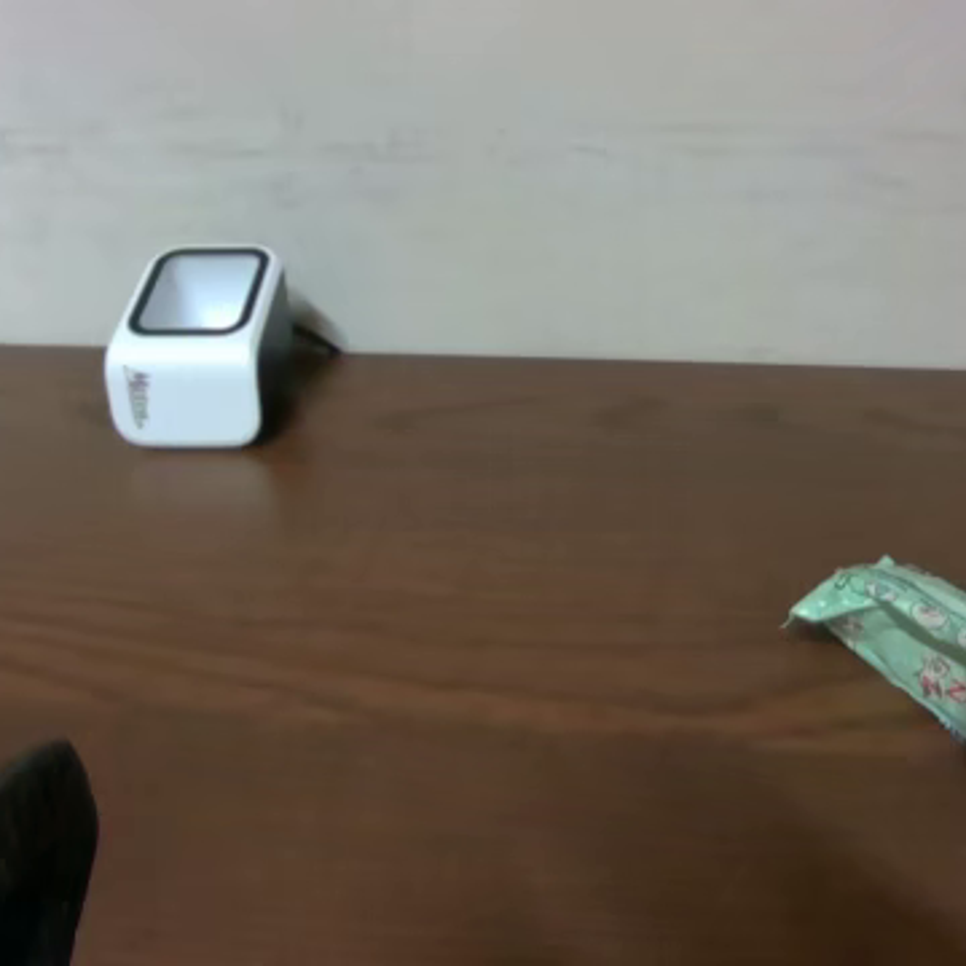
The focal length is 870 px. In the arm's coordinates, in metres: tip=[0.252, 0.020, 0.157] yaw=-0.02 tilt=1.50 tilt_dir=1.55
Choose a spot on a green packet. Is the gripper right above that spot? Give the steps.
Green packet: pixel (945, 648)
Where the gripper would land: below the picture
Offset right in the picture: about 0.149 m
Offset up in the picture: about 0.172 m
Picture right, in the arm's axes = (cos(yaw), sin(yaw)) = (cos(-0.02), sin(-0.02)) = (1.000, -0.020)
Picture up, in the arm's axes = (-sin(yaw), cos(yaw)) = (0.020, 1.000)
Move = offset right * picture right + offset up * picture up = 0.149 * (1.000, -0.020) + 0.172 * (0.020, 1.000) = (0.152, 0.169) m
Target = tip + move = (0.252, 0.020) + (0.152, 0.169) = (0.404, 0.189) m
Length of the move = sqrt(0.152^2 + 0.169^2) = 0.227 m
Lined up (within 0.02 m)? 0.227 >= 0.02, so no
